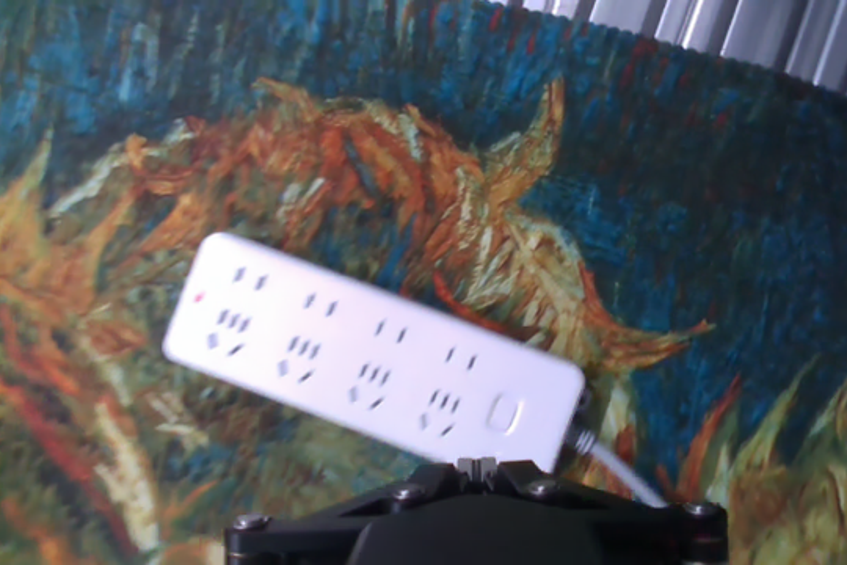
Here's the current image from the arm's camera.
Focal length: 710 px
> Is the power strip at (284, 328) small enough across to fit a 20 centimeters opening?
yes
